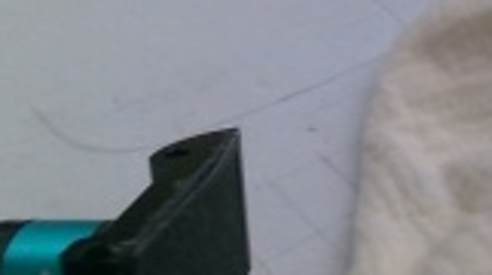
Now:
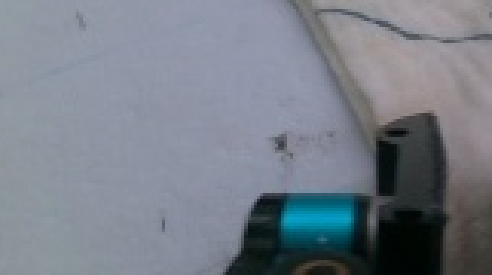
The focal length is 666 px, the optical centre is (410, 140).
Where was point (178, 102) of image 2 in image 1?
out of view
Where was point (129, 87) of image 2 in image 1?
out of view
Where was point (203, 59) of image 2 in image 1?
out of view
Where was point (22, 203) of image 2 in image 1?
out of view
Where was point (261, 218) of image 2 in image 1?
on the gripper
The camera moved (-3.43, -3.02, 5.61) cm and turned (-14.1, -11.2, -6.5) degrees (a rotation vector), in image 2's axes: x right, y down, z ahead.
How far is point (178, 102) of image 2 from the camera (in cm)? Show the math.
Match in image 1: out of view, so can't triangulate
Depth by eye ≈ 13.9 cm
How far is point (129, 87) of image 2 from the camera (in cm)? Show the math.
Match in image 1: out of view, so can't triangulate
Depth by eye ≈ 14.0 cm
